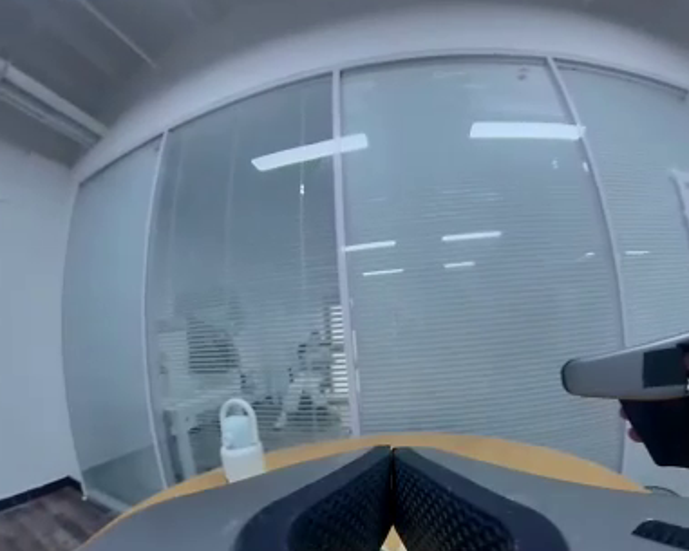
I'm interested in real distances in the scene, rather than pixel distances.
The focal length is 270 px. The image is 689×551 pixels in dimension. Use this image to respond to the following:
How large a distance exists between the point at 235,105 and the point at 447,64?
1.116 m

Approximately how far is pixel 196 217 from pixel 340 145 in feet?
2.526

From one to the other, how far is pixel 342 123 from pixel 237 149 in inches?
21.15

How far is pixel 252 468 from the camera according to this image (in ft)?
1.440

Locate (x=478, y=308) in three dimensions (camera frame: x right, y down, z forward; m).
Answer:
(0.471, 0.108, 0.888)

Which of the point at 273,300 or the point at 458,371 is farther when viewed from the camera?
the point at 273,300

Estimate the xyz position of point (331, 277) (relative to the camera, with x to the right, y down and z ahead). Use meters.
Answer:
(-0.049, 0.006, 1.048)

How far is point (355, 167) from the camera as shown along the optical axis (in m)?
1.123

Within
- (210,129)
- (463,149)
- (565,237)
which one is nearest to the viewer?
(565,237)

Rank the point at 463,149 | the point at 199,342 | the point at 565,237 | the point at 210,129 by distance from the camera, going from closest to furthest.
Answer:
the point at 565,237 < the point at 463,149 < the point at 199,342 < the point at 210,129

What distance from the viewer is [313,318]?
1.034 meters

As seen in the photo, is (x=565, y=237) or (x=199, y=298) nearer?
(x=565, y=237)

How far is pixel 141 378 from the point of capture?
1.239 m

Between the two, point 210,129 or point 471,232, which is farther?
point 210,129

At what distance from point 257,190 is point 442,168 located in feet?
2.616

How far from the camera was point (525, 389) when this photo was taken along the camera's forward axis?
783 millimetres

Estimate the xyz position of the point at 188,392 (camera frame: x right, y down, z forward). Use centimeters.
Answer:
(-73.5, 51.9, 112.9)

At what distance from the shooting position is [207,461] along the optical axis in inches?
41.10

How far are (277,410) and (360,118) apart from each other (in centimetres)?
129.7

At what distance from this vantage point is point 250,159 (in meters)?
1.278

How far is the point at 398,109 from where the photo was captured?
113.6cm

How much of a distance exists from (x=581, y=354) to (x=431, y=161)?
95.1cm

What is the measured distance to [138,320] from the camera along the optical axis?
1.304 meters
